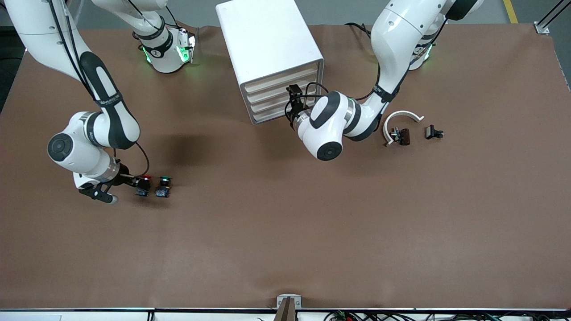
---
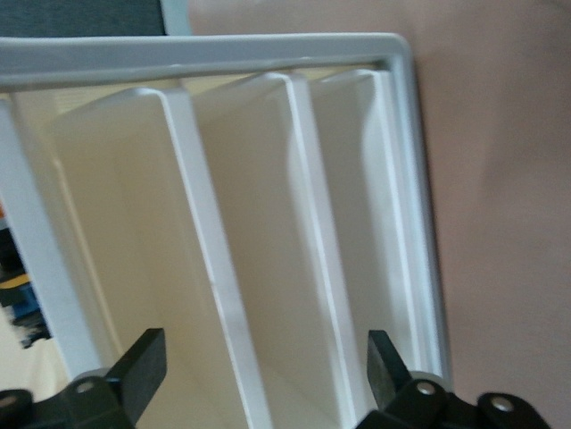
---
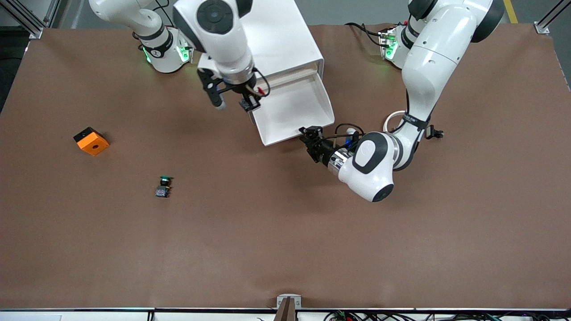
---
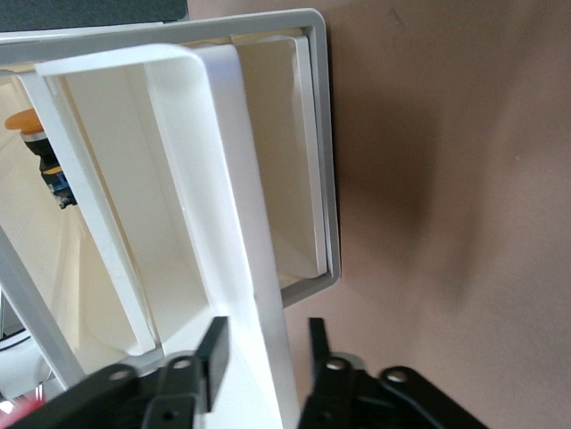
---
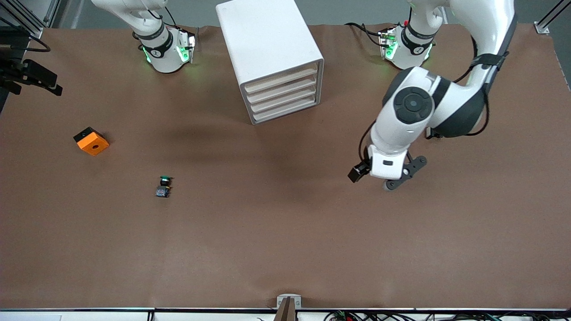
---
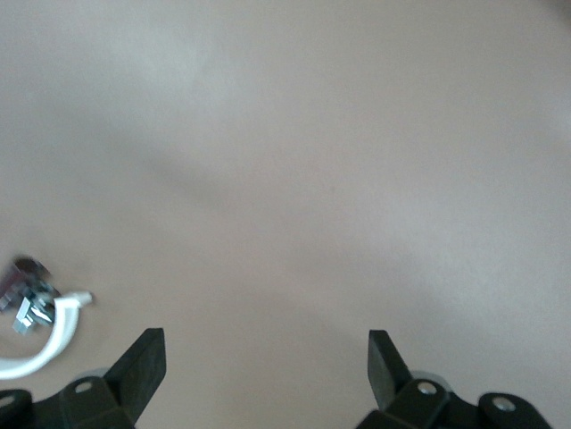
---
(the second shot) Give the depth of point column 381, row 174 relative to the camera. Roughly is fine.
roughly 24 cm

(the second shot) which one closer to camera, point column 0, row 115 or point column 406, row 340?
point column 0, row 115

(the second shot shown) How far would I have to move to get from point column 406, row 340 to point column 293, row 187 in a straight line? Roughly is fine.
roughly 15 cm

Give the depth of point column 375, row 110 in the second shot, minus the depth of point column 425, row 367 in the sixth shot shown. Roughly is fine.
-18 cm

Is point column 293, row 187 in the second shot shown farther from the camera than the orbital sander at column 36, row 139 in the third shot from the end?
no

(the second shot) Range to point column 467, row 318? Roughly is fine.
roughly 24 cm

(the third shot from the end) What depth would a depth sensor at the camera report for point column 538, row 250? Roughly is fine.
roughly 19 cm

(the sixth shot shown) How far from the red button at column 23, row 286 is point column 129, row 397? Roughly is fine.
roughly 35 cm

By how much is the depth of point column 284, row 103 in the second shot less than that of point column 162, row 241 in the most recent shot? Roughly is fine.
20 cm

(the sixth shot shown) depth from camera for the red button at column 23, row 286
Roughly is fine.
roughly 38 cm

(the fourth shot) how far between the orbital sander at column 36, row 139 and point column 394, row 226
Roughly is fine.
roughly 29 cm

